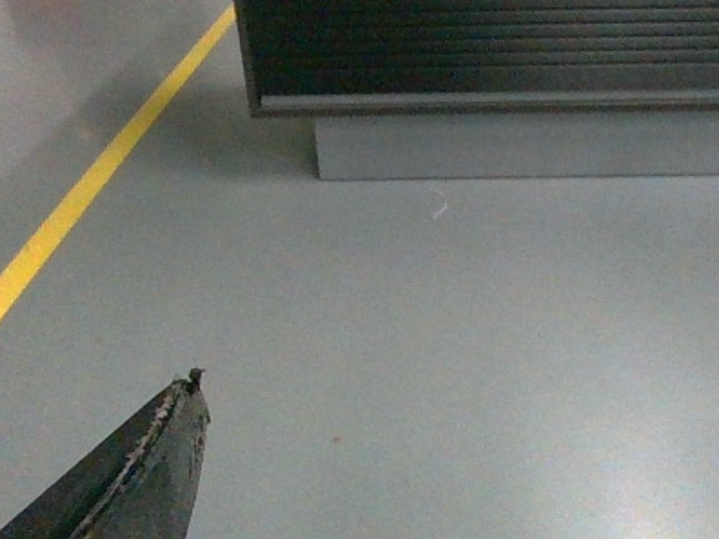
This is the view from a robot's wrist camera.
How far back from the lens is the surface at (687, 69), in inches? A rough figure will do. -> 43 in
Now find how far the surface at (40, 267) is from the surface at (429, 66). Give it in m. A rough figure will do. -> 0.67 m
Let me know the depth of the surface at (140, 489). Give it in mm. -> 86 mm
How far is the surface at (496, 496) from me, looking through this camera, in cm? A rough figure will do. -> 76 cm
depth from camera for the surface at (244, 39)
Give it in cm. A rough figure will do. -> 115 cm
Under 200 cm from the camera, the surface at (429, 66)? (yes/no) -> Yes
